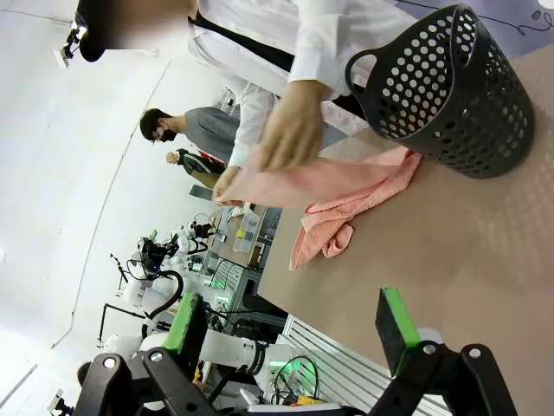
Out of the surface at (46,237) and the surface at (443,43), the one further from the camera is the surface at (46,237).
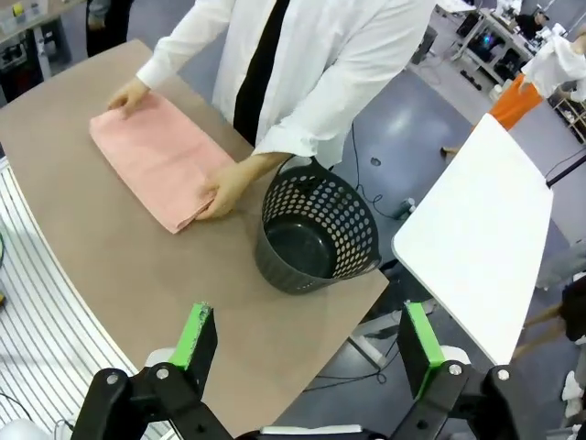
Out of the surface at (542,386) and the surface at (71,72), the one further from the camera is the surface at (542,386).
